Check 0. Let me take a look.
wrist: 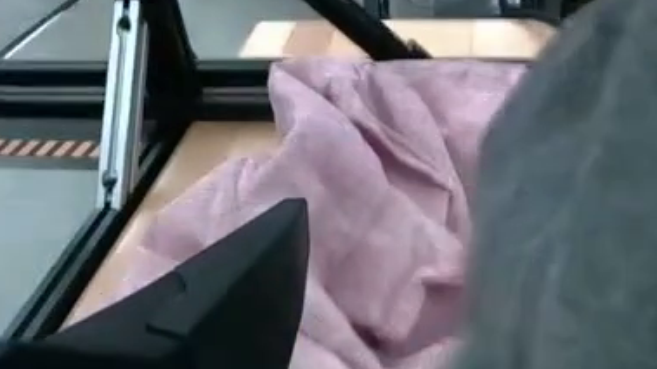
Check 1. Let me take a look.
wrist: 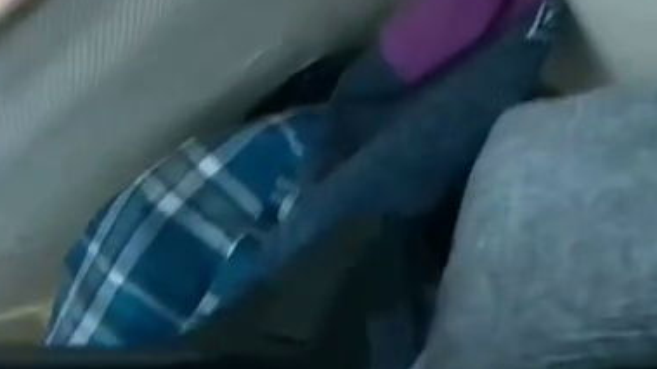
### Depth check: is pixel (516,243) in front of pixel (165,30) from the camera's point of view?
Yes.

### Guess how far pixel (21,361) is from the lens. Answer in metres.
0.038 m, roughly.

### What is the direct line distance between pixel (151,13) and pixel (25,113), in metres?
My estimate is 0.042 m.

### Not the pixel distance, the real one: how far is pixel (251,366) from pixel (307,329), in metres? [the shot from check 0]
About 0.165 m apart.

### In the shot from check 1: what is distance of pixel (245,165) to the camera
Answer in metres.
0.161 m from the camera.

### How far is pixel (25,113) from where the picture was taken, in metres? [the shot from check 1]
0.150 m from the camera.

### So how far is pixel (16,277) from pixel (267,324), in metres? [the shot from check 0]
It's about 0.334 m.

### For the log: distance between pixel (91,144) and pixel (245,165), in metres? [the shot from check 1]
It's about 0.046 m.

